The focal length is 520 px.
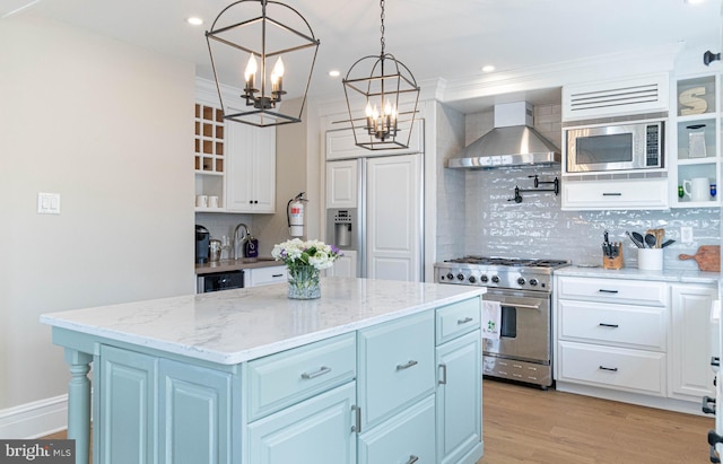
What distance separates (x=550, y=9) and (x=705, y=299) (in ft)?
6.86

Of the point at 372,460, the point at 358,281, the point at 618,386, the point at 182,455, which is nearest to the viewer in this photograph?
the point at 182,455

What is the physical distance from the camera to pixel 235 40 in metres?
3.56

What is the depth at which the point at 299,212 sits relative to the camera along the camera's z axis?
4.88 m

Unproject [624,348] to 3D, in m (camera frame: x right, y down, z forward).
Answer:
(1.84, 0.81, 3.63)

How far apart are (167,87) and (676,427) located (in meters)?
4.13

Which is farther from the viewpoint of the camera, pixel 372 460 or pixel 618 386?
pixel 618 386

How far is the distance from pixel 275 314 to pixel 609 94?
316 centimetres

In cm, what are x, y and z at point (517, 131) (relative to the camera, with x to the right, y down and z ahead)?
(134, -86, 444)

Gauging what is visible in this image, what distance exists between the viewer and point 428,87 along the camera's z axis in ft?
14.6

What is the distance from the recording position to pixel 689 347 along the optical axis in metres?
3.41

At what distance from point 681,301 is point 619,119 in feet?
4.53

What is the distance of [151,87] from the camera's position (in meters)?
3.70

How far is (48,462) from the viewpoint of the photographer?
2.41 meters

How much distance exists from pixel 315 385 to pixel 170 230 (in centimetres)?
252

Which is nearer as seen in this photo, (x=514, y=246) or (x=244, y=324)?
(x=244, y=324)

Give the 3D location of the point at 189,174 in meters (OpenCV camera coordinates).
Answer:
(-1.31, -0.44, 3.95)

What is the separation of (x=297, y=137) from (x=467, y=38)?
2.10 meters

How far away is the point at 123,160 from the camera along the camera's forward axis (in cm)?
352

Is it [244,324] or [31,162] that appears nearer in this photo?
[244,324]

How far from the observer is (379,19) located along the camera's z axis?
3150 mm

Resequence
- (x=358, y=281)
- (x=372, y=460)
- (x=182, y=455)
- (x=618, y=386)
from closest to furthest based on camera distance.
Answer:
1. (x=182, y=455)
2. (x=372, y=460)
3. (x=358, y=281)
4. (x=618, y=386)

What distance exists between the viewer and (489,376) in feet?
13.8
